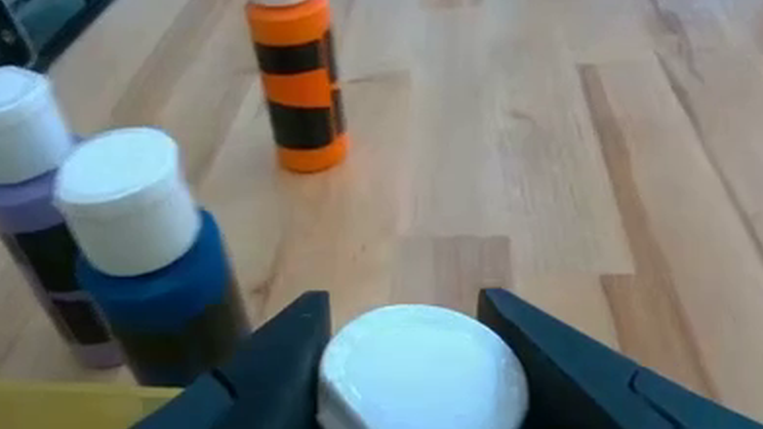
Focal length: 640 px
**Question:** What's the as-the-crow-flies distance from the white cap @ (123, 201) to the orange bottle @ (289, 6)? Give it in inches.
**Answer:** 5.7 inches

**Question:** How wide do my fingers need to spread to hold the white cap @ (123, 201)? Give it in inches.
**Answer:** 1.0 inches

